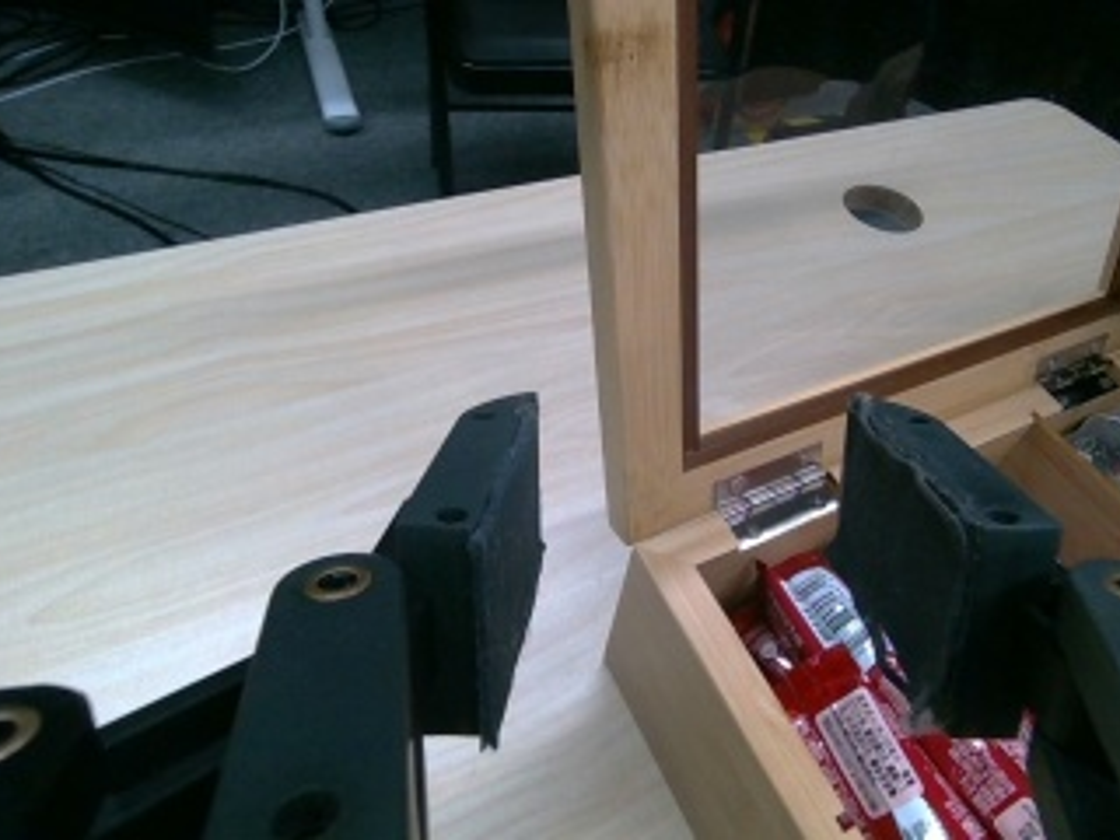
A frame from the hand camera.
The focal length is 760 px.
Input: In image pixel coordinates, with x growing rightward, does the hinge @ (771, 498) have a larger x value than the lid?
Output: no
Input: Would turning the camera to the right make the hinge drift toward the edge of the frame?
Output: no
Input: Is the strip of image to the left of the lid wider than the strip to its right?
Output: yes
